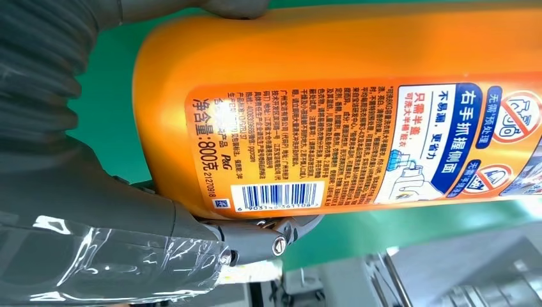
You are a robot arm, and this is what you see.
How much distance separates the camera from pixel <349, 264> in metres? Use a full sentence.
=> In this image, the depth of pixel <349, 264> is roughly 1.185 m.
